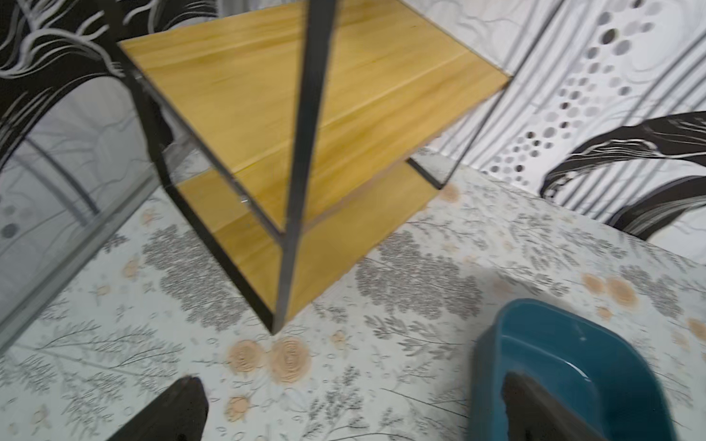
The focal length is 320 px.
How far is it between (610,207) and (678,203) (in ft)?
0.257

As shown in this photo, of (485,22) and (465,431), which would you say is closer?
(465,431)

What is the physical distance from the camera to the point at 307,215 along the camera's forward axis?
0.192m

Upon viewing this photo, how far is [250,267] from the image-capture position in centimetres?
33.3

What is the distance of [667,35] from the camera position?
1.149 feet

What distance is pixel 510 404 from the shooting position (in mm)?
92

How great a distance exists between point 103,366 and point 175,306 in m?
0.067

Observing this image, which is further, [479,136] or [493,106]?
[479,136]

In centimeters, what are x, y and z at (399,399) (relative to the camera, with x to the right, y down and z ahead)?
(4.3, 15.7, 31.1)

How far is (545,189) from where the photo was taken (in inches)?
20.65

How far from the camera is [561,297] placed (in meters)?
0.414

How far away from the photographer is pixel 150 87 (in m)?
0.224

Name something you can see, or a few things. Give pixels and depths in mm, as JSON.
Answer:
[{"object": "wooden shelf", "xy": [304, 82], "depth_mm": 117}, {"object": "storage box", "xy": [588, 349], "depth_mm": 333}, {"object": "counter", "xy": [330, 390], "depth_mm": 302}]

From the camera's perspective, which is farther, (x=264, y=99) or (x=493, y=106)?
(x=493, y=106)

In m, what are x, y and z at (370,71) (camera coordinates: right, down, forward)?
(0.015, -0.124, 0.281)

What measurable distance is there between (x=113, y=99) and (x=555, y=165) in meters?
0.593

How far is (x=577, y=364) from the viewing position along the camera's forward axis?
13.75 inches

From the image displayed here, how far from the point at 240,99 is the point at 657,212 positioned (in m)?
0.601
